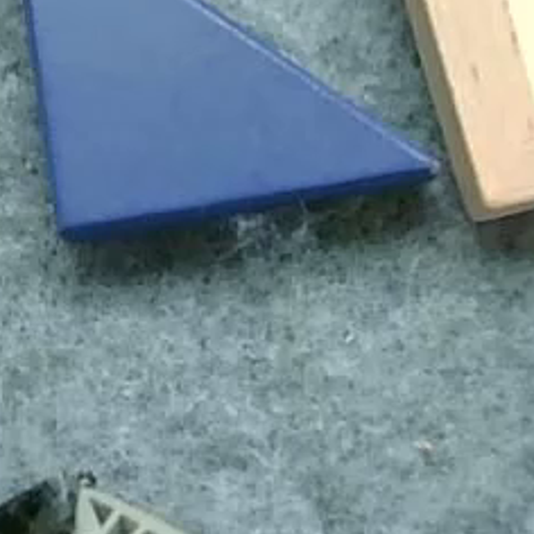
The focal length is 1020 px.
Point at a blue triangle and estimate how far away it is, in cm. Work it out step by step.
Pixel: (177, 121)
Edge pixels: (75, 236), (225, 18)
Size in pixels = √((225 − 75)² + (236 − 18)²) = 265 px
Physical size ≈ 3.3 cm
Depth = focal length × physical size / size in pixels = 1020 × 3.3 / 265 = 12.7 cm
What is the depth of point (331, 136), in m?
0.125
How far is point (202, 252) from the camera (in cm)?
13.5
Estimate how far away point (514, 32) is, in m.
0.124
